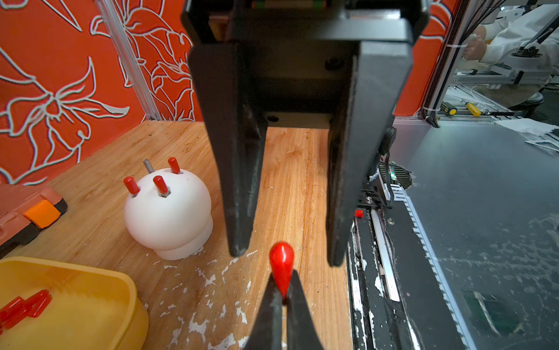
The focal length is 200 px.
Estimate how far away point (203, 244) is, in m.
0.33
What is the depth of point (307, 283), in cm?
27.8
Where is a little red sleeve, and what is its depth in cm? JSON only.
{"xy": [159, 184], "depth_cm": 26.0}
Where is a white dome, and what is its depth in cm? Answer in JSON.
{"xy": [168, 218], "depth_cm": 27.0}
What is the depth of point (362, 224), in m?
0.35
